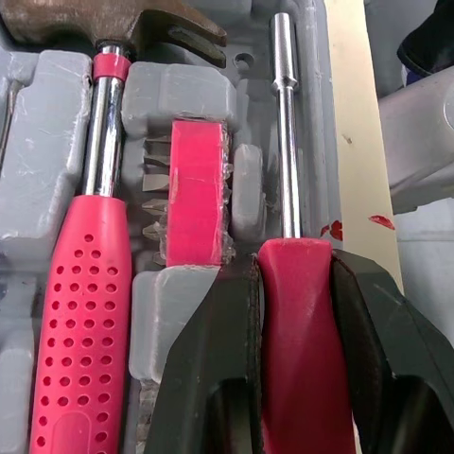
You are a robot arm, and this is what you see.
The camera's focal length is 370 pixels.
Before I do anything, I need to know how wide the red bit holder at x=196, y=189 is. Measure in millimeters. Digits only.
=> 16
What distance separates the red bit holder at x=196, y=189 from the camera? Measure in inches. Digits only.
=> 4.3
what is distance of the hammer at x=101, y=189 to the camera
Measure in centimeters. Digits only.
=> 10.9
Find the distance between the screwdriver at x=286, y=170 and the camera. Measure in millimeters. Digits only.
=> 117
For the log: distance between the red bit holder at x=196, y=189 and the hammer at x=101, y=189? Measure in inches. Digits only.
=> 1.1
